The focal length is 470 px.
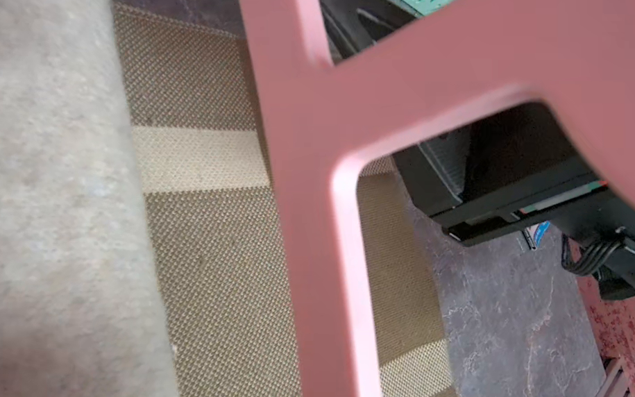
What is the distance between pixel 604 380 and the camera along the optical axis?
0.57 meters

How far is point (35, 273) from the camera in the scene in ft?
0.44

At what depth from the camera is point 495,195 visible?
154 mm

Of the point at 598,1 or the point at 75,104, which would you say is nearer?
the point at 598,1

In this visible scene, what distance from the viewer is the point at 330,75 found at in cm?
8.2

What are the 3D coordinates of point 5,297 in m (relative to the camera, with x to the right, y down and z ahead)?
(-0.081, 0.025, 0.127)

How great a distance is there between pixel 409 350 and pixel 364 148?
0.25m

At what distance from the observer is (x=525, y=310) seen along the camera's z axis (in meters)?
0.47

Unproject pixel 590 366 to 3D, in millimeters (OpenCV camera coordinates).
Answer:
(345, 198, 546)

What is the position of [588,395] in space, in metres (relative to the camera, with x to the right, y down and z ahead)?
(0.325, 0.222, 0.516)

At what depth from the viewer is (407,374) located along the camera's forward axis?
295 millimetres

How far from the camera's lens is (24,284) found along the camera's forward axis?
0.427ft

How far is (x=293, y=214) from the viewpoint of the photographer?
0.09 meters

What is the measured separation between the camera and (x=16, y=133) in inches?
5.68

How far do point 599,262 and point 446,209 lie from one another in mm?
68

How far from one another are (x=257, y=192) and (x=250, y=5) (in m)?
0.17

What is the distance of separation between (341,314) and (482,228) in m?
0.12

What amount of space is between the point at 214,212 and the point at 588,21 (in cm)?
19.7
